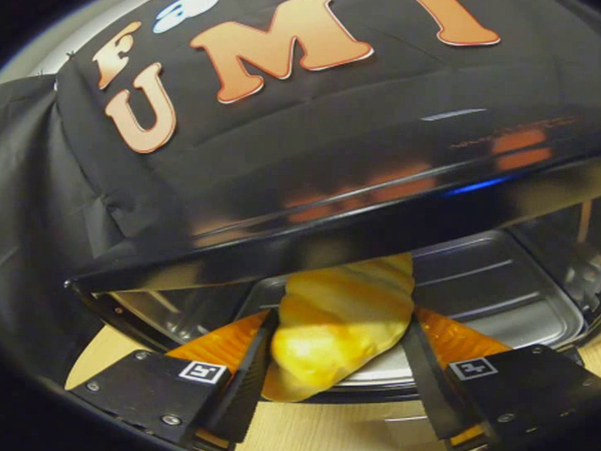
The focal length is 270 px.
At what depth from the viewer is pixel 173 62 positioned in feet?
1.791

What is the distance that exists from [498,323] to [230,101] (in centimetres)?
69.1

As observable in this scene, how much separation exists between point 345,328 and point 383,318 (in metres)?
0.018

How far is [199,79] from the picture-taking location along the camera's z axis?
0.567m

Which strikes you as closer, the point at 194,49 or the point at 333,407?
the point at 333,407

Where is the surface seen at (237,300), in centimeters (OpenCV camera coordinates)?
(-5.9, 7.8, 23.6)

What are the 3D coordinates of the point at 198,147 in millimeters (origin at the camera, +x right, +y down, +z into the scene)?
(-282, -236, 679)

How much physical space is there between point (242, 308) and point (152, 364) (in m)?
0.158

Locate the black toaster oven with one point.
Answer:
[382, 183]

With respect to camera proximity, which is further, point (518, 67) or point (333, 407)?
point (518, 67)

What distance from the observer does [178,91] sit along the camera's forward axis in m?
0.592

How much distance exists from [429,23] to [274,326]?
683mm

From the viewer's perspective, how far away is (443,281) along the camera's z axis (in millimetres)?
162

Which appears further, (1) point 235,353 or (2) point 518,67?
(2) point 518,67

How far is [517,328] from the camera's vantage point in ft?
0.327

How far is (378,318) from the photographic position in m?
0.114

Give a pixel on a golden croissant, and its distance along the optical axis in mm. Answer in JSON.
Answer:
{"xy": [332, 325], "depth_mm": 114}

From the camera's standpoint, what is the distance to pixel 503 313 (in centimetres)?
11.3

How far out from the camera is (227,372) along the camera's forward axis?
0.080m
